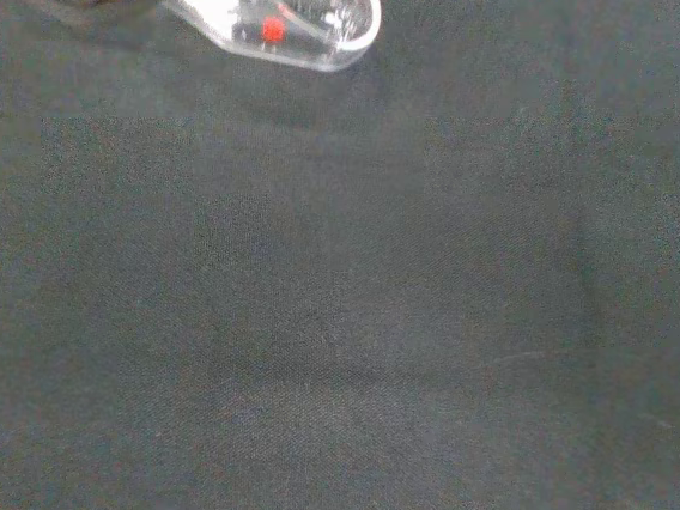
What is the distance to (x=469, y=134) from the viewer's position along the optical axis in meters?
0.251

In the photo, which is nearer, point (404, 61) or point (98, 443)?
point (98, 443)

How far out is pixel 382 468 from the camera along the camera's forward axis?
0.213m

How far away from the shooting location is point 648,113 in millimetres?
268

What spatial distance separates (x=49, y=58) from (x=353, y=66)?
96 mm

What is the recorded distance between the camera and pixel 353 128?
0.243 meters

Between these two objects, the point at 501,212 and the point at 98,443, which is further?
the point at 501,212

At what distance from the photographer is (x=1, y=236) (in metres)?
0.211

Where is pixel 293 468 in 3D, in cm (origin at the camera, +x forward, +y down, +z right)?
(20.8, 6.1, -1.3)

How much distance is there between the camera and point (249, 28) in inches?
9.64

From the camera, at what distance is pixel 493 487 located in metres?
0.217

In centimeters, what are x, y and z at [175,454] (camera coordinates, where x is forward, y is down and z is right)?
(20.3, 5.5, -4.5)

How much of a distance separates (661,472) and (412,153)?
12.8cm

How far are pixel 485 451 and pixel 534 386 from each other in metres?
0.027

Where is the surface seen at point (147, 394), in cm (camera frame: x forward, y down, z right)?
(20.7, 3.9, -5.4)

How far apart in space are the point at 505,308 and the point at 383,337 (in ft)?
0.138

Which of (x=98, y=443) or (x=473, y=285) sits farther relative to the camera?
(x=473, y=285)

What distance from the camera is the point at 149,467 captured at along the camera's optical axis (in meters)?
0.201

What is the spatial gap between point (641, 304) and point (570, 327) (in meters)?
0.028

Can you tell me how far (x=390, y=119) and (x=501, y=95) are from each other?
0.042 m

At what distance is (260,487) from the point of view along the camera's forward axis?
0.671ft
